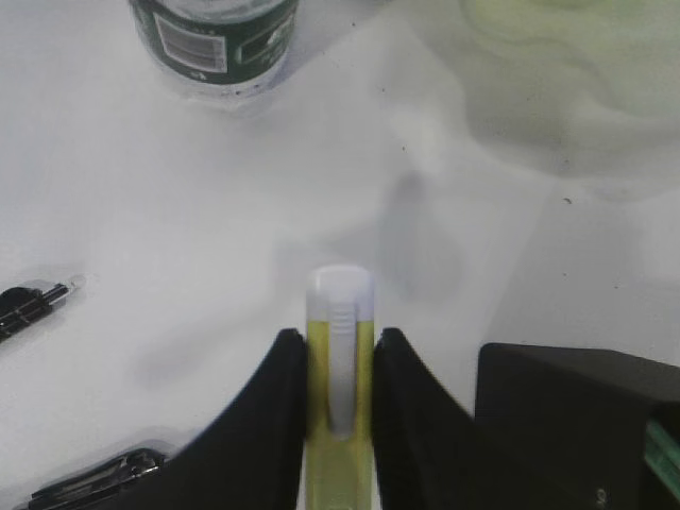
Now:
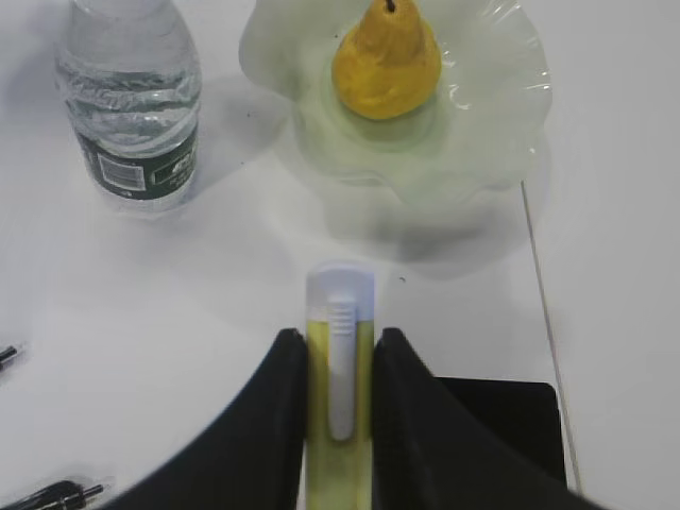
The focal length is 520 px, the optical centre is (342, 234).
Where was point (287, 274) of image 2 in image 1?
[414, 192]
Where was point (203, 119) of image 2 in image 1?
out of view
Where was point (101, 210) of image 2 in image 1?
[163, 93]
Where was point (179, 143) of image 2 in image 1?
[280, 1]
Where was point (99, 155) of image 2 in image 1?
[157, 16]
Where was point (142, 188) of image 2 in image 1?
[223, 69]
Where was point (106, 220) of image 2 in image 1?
[171, 108]
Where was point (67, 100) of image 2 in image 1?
out of view
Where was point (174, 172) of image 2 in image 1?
[269, 44]
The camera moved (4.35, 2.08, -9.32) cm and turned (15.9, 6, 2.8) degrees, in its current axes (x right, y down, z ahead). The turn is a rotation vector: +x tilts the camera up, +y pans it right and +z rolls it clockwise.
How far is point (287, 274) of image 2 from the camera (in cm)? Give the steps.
In image 1: (414, 192)
Lens distortion: small
With the camera's turn undone = (414, 192) rotated by (-15.9, -6, -2.8) degrees = (361, 335)
Shift in x = 361 − 287 = 74 px
Pixels from centre = 361 − 342 = 19 px
Depth = (focal length × move right − pixels from centre × move ahead) ÷ shift = (520 × 4.35 − 19 × (-9.32)) ÷ 74 = (2262 − (-177.08)) ÷ 74 = 2439.08 ÷ 74 = 33.0 cm
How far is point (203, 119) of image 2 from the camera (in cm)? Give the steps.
In image 1: out of view, so can't triangulate
Depth ≈ 34.9 cm
